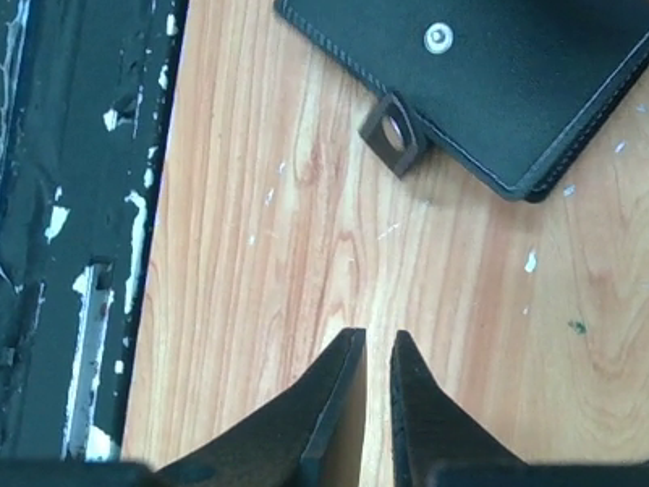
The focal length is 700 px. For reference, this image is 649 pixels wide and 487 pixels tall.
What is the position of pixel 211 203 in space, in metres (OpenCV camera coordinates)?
(-0.040, -0.015, 0.259)

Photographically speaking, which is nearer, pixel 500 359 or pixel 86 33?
pixel 500 359

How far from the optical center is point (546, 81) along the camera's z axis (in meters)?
0.204

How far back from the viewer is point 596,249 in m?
0.215

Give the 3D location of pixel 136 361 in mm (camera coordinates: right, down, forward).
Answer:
(-68, 43, 264)

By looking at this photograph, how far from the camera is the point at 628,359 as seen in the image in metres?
0.210

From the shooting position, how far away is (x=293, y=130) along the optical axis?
0.251m

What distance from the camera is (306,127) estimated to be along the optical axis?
9.83 inches

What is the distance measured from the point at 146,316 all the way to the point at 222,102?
0.273 ft

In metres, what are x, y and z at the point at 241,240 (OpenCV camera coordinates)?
(-0.028, -0.001, 0.254)

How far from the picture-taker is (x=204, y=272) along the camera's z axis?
10.15 inches

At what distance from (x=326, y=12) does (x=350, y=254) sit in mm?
80

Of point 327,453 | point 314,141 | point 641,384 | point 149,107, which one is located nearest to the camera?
point 327,453

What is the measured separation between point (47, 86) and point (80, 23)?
27 mm

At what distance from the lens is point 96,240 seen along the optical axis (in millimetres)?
273

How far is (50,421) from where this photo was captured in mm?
274

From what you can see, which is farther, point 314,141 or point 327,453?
point 314,141

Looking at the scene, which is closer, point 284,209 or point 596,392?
point 596,392

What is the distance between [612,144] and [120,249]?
0.179 m

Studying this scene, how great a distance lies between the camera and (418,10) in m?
0.217

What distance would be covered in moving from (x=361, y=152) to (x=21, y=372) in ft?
0.511

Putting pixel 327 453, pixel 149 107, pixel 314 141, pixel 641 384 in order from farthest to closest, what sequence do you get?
pixel 149 107
pixel 314 141
pixel 641 384
pixel 327 453

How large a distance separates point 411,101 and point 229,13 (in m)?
0.087
